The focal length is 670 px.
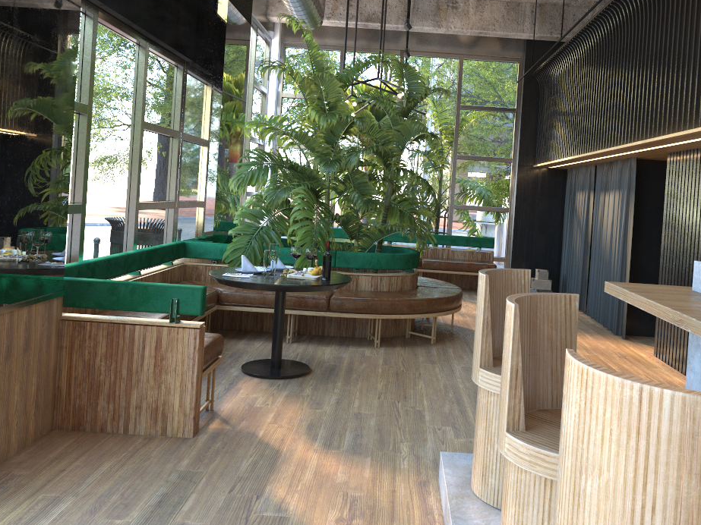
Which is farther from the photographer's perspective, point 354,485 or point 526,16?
point 526,16

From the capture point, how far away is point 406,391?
5.02m

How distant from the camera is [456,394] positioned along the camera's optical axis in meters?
5.02

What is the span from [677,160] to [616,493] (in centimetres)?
572

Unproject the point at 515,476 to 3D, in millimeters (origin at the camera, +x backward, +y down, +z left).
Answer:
(-2147, 671, -520)

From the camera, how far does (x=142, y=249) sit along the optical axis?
5806mm

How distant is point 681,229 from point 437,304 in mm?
2384

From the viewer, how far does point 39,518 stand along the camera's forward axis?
9.88 ft

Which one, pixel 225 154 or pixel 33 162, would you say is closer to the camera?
pixel 33 162

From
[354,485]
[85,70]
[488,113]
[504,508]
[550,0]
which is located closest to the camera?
[504,508]

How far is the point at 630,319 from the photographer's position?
757 cm

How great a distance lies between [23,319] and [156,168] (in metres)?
3.06

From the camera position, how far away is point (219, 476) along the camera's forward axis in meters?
3.48

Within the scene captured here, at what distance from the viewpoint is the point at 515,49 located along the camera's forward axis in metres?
10.5

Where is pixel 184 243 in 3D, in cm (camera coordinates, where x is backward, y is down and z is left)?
(-680, -19, 162)

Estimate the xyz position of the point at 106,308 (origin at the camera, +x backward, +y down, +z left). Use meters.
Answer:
(-3.96, 0.25, 1.36)

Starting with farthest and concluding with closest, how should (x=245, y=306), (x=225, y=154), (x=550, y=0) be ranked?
1. (x=550, y=0)
2. (x=225, y=154)
3. (x=245, y=306)

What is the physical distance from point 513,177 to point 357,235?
4.40 metres

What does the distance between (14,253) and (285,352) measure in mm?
2933

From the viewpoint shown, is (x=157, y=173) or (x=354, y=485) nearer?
(x=354, y=485)

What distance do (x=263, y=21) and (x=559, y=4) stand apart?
4.41 meters

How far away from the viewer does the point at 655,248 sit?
7468 mm

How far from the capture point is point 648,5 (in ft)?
18.5
